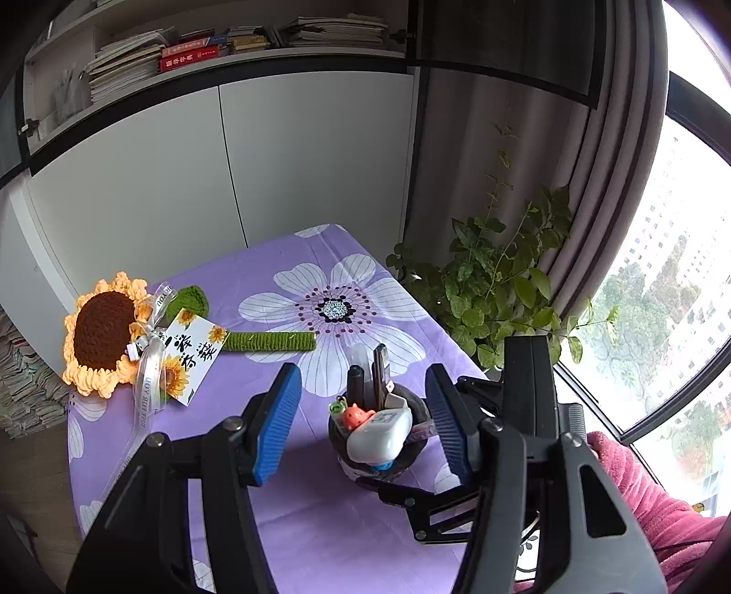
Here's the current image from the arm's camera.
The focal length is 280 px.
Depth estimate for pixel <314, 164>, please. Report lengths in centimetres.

66

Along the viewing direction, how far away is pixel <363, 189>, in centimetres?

80

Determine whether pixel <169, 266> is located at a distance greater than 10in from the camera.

yes

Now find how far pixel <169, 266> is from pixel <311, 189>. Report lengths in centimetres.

43

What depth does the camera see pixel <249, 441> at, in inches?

3

